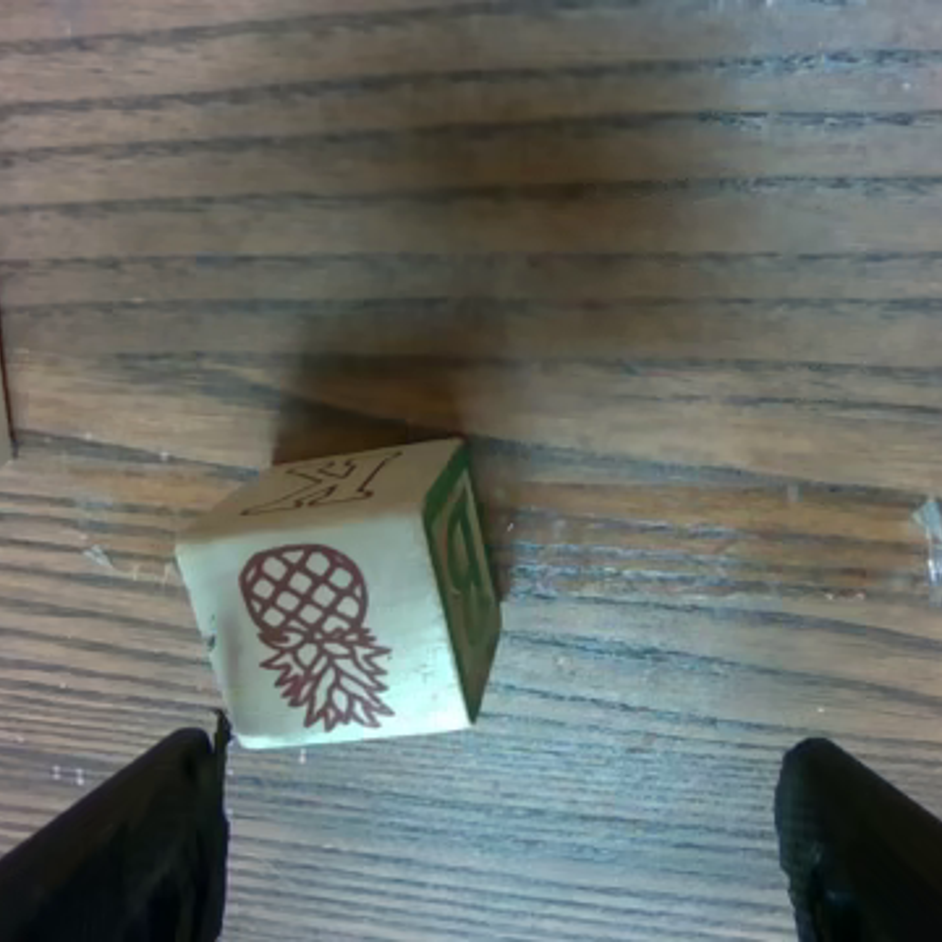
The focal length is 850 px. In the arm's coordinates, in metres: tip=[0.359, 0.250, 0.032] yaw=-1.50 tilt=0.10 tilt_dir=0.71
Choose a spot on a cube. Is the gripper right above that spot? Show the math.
Cube: at (336, 566)
Going straight down, the gripper lands at: (538, 609)
Offset right in the picture ≈ -0.022 m
Offset up in the picture ≈ 0.022 m
Picture right, in the arm's axes = (cos(yaw), sin(yaw)) = (cos(-1.50), sin(-1.50)) = (0.071, -0.997)
Picture up, in the arm's axes = (-sin(yaw), cos(yaw)) = (0.997, 0.071)
Move = offset right × picture right + offset up × picture up = -0.022 × (0.071, -0.997) + 0.022 × (0.997, 0.071) = (0.020, 0.023) m
Target = tip + move = (0.359, 0.250) + (0.020, 0.023) = (0.379, 0.273) m
Distance to move = √(0.020² + 0.023²) = 0.030 m
Lined up (within 0.02 m)? 0.030 ≥ 0.02, so no
